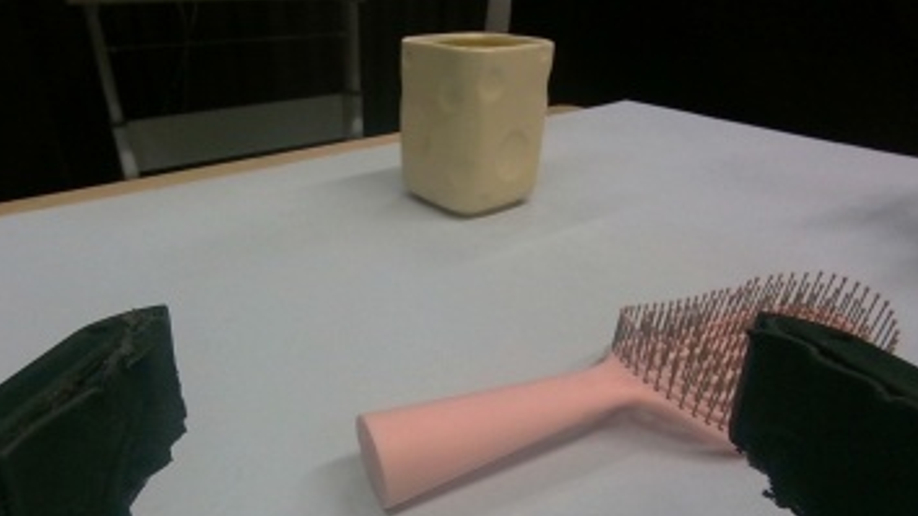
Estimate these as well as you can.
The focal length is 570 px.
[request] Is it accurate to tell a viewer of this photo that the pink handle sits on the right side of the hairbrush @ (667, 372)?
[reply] no
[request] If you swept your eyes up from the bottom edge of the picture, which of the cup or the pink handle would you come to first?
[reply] the pink handle
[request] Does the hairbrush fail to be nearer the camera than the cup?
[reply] no
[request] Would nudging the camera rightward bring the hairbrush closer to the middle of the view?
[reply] yes
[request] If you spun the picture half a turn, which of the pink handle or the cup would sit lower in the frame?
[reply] the cup
